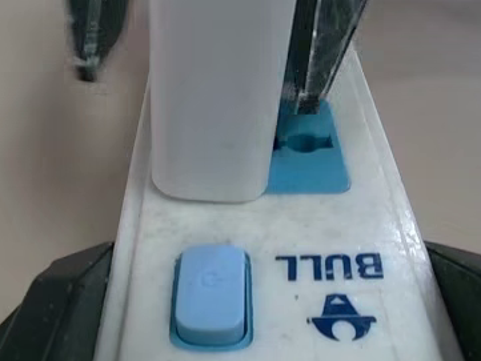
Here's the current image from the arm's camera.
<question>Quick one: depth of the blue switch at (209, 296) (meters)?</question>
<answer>0.085 m.</answer>
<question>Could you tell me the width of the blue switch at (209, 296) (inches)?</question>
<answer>0.5 in.</answer>
